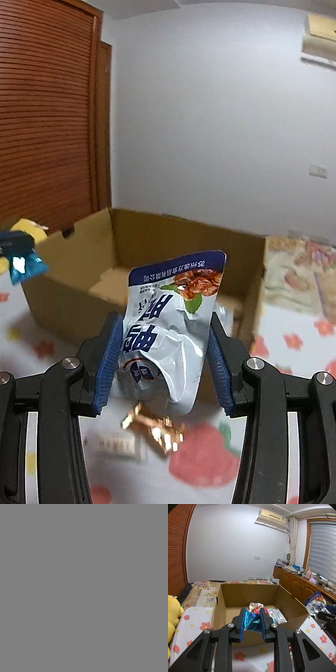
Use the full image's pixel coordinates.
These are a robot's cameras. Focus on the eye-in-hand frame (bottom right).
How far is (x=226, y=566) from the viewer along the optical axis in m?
1.908

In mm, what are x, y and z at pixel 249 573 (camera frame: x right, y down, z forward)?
(-78, -397, 2186)

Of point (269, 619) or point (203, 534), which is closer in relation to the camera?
point (269, 619)

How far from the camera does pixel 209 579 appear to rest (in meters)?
1.922

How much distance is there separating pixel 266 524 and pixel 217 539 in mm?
1375

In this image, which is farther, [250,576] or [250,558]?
[250,576]

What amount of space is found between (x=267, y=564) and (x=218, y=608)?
7.194 feet

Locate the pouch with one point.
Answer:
[315, 604]

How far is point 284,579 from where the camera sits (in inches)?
74.19

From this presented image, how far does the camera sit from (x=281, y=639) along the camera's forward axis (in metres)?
0.059

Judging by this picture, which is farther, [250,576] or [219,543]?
[250,576]

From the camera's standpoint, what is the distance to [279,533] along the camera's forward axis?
6.051 ft

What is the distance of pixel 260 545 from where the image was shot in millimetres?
1897

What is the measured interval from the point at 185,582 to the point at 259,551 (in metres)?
1.841

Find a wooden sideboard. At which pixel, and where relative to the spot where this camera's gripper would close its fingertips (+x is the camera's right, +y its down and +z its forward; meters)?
[299, 585], offset (0.963, -0.094, 1.290)

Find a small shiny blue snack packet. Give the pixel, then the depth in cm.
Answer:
(250, 621), 10.9 cm

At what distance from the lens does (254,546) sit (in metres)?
1.872

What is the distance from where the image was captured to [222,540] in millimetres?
1586

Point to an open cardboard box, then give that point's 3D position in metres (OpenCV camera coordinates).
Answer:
(248, 593), at (-0.015, 0.025, 0.380)

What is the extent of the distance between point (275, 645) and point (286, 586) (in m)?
1.951

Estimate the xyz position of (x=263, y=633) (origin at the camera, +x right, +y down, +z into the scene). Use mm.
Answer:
(12, 48, 73)
